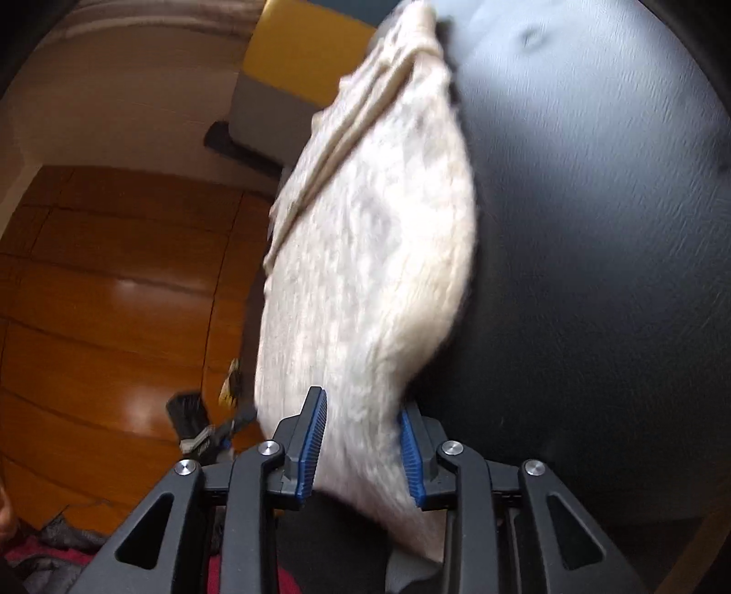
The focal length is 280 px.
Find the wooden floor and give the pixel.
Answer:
[114, 297]

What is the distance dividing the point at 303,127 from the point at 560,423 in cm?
123.3

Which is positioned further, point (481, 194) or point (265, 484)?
point (481, 194)

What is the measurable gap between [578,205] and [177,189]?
1936 millimetres

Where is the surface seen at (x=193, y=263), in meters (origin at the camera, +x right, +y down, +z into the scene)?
(-0.902, -0.298, 1.322)

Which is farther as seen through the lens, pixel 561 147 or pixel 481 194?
pixel 481 194

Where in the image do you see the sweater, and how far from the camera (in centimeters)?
[365,273], 18.9 centimeters

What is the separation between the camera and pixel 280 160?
1131 millimetres

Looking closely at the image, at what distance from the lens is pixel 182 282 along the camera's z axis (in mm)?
1266

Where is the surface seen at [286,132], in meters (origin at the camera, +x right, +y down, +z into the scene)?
(-0.310, -0.790, 0.983)

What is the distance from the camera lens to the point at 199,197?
4.710ft

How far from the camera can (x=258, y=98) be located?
82.8cm

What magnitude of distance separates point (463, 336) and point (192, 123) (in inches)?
67.26

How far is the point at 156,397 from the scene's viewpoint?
3.344 feet

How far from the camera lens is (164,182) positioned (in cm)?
132.5

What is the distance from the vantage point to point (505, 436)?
0.302ft

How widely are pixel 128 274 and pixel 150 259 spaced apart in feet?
0.506

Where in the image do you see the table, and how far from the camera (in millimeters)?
(594, 273), 69 millimeters

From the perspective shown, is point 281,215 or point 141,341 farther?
point 141,341

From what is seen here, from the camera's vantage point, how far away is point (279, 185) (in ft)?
3.741
